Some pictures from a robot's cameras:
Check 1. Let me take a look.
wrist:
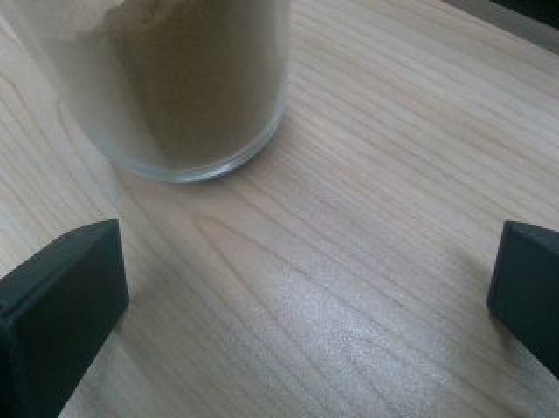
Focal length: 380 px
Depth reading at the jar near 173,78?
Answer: 8.1 centimetres
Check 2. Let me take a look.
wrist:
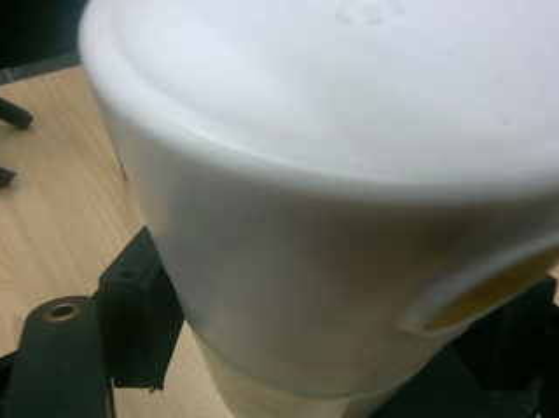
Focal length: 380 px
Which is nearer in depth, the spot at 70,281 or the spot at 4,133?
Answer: The spot at 70,281
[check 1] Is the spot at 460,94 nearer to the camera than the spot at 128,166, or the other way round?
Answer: The spot at 128,166
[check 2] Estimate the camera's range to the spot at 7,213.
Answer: 35.0 centimetres
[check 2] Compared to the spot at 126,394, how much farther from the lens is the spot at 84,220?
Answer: 9.8 centimetres
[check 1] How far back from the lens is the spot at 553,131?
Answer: 12.8 centimetres
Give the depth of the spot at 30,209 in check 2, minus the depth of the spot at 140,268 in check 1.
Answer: 24.7 centimetres
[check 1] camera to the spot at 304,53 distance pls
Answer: 14.6 centimetres
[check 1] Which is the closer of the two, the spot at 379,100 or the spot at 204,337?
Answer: The spot at 204,337
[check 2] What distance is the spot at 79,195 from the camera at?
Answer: 36.9 centimetres
